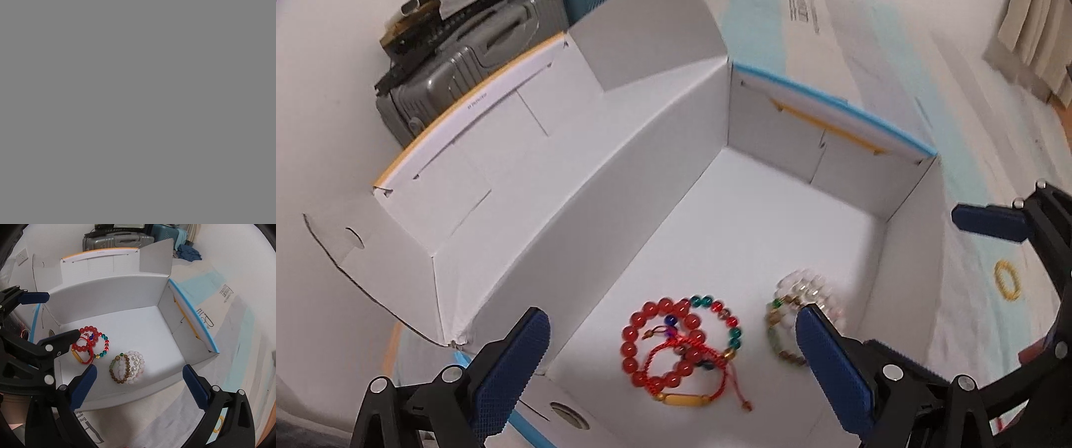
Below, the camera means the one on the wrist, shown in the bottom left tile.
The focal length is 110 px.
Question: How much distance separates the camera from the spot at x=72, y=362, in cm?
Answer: 21.5cm

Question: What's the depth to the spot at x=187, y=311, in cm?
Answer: 22.4cm

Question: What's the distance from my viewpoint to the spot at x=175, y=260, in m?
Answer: 0.624m

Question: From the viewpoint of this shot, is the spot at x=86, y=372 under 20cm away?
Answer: yep

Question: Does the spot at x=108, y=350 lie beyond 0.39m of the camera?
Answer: nope

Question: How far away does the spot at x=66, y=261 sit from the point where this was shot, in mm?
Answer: 262mm

